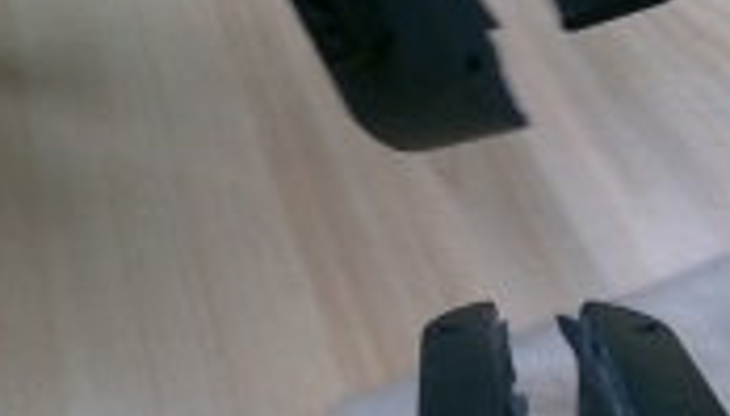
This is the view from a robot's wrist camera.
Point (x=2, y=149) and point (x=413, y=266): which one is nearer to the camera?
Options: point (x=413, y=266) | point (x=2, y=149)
point (x=413, y=266)
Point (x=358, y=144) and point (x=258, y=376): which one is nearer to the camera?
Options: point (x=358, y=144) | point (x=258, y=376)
point (x=258, y=376)
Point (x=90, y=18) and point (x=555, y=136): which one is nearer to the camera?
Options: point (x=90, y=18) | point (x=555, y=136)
point (x=555, y=136)
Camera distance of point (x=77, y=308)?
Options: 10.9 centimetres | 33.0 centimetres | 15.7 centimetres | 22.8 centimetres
22.8 centimetres
